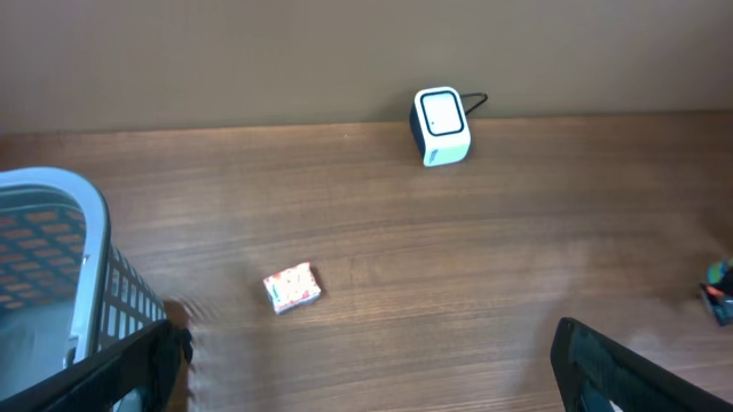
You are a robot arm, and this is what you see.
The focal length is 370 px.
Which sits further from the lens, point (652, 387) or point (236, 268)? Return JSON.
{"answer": "point (236, 268)"}
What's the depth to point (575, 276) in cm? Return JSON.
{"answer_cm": 62.1}
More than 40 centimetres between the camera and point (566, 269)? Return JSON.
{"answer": true}
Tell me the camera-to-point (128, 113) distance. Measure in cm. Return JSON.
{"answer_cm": 65.5}
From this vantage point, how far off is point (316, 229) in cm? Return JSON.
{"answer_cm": 62.3}
